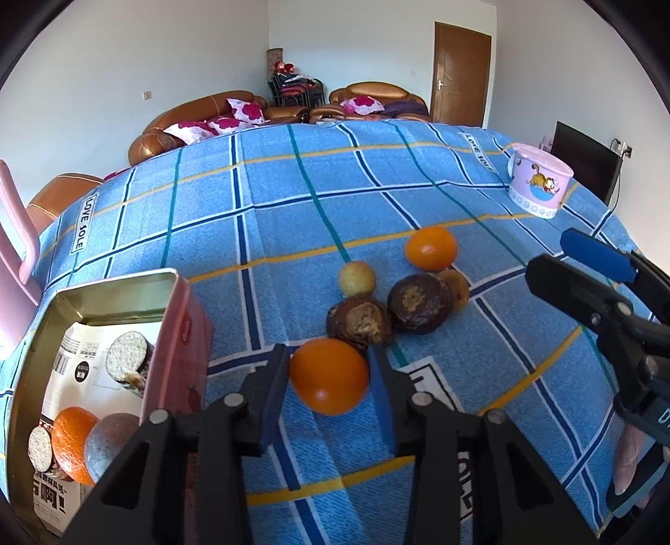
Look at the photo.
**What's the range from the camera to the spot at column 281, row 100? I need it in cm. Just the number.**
298.1

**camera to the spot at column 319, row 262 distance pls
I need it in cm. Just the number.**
19.5

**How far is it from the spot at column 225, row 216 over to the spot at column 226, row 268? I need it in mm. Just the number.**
74

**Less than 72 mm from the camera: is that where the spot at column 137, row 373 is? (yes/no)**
no

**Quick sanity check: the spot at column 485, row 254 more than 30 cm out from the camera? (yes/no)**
no

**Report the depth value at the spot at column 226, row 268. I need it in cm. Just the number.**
19.0

